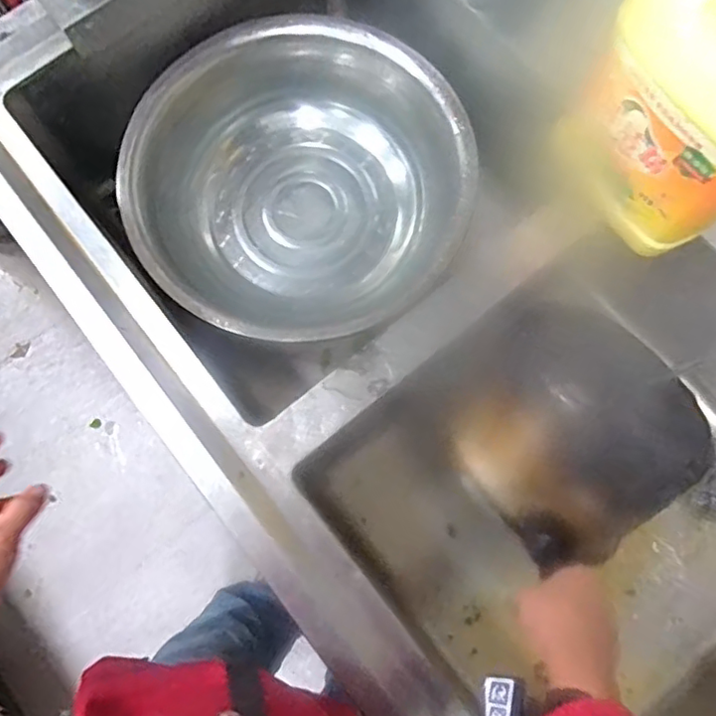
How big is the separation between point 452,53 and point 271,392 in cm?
54.2

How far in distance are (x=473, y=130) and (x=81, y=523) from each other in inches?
45.58

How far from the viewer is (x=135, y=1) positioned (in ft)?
2.437

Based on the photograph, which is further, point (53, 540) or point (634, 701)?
point (53, 540)

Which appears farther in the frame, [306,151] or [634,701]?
[306,151]

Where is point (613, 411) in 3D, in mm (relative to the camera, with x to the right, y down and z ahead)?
(241, 51, 571)

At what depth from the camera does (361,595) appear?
60.1 cm

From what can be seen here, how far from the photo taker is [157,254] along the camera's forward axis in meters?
0.798

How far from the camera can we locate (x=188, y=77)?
864 millimetres

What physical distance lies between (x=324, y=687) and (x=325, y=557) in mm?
117

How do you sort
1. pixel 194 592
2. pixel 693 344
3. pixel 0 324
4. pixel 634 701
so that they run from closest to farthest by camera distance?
pixel 634 701
pixel 693 344
pixel 194 592
pixel 0 324

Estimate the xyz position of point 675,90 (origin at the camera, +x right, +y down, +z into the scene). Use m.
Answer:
(0.255, -0.214, 0.482)

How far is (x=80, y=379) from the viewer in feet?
4.774

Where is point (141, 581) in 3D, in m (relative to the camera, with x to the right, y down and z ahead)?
(-0.462, 0.477, 1.276)

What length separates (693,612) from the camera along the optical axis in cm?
83.3

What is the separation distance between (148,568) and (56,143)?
889 mm

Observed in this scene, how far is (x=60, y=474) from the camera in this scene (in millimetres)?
1359

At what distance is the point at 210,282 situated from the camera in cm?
83.6

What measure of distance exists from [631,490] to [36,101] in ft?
2.696

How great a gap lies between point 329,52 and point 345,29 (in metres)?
0.040

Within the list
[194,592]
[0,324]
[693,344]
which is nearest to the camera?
[693,344]

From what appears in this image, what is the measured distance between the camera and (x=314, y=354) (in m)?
0.898

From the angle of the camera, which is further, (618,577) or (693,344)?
(693,344)
